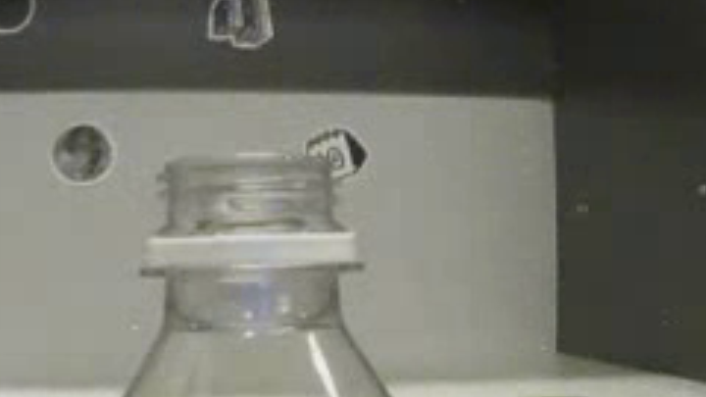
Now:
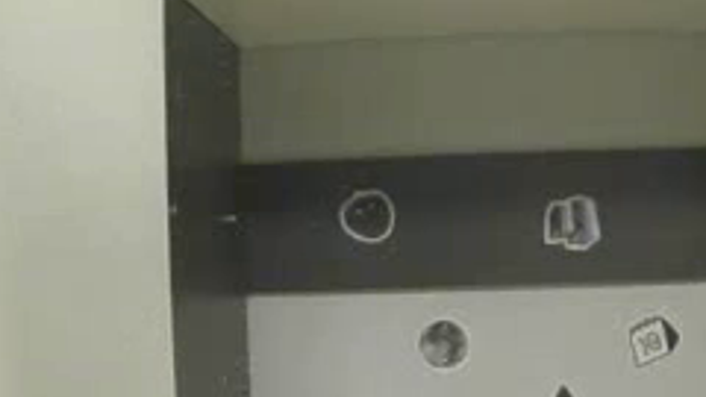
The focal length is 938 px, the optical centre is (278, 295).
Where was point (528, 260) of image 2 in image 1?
[188, 61]
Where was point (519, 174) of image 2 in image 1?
out of view
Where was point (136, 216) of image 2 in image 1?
out of view
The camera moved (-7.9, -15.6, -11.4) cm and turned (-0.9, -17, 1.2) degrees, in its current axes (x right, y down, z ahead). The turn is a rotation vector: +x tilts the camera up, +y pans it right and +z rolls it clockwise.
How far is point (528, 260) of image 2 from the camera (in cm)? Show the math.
In image 1: (188, 61)
Lens distortion: too large to triangulate
Estimated depth ≈ 70.0 cm
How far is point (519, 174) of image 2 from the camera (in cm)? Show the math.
In image 1: out of view, so can't triangulate
Estimated depth ≈ 69.7 cm
